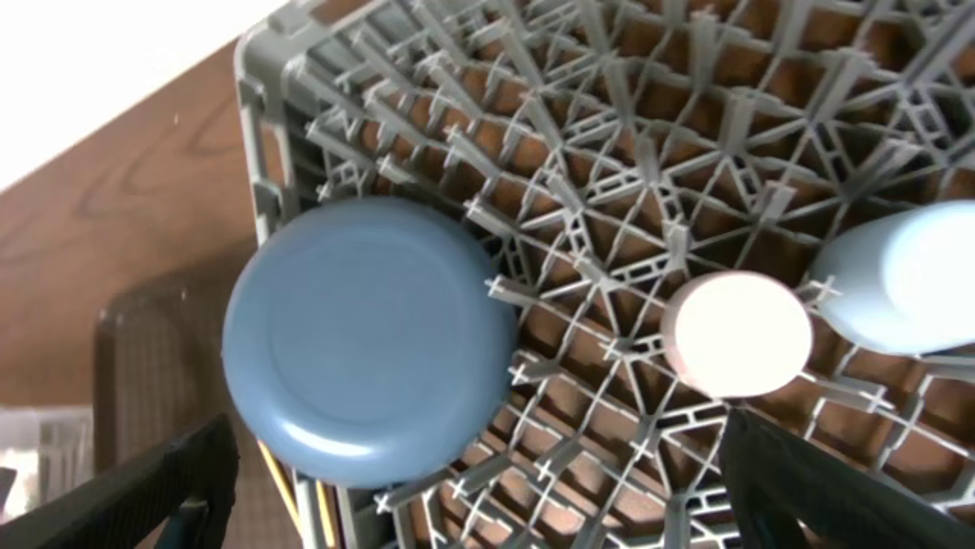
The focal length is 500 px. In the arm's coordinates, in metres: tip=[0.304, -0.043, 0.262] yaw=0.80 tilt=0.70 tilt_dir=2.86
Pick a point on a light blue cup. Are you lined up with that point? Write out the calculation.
Light blue cup: at (899, 261)
Going straight down, the gripper lands at: (629, 388)
Gap right in the picture: about 0.125 m
Gap up in the picture: about 0.060 m
Picture right, in the arm's axes = (cos(yaw), sin(yaw)) = (cos(0.80), sin(0.80)) = (0.697, 0.717)
Picture up, in the arm's axes = (-sin(yaw), cos(yaw)) = (-0.717, 0.697)
Move = gap right * picture right + gap up * picture up = 0.125 * (0.697, 0.717) + 0.060 * (-0.717, 0.697) = (0.044, 0.131) m
Target = tip + move = (0.304, -0.043) + (0.044, 0.131) = (0.348, 0.088) m
Distance to move = sqrt(0.044^2 + 0.131^2) = 0.138 m
Lined up (within 0.02 m)? 0.138 >= 0.02, so no
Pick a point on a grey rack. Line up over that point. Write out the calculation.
Grey rack: at (637, 188)
Going straight down, the gripper lands at: (629, 388)
Gap right in the picture: about 0.013 m
Gap up in the picture: about 0.138 m
Picture right, in the arm's axes = (cos(yaw), sin(yaw)) = (cos(0.80), sin(0.80)) = (0.697, 0.717)
Picture up, in the arm's axes = (-sin(yaw), cos(yaw)) = (-0.717, 0.697)
Move = gap right * picture right + gap up * picture up = 0.013 * (0.697, 0.717) + 0.138 * (-0.717, 0.697) = (-0.090, 0.106) m
Target = tip + move = (0.304, -0.043) + (-0.090, 0.106) = (0.214, 0.063) m
Distance to move = sqrt((-0.090)^2 + 0.106^2) = 0.139 m
Lined up already (within 0.02 m)? 0.139 >= 0.02, so no
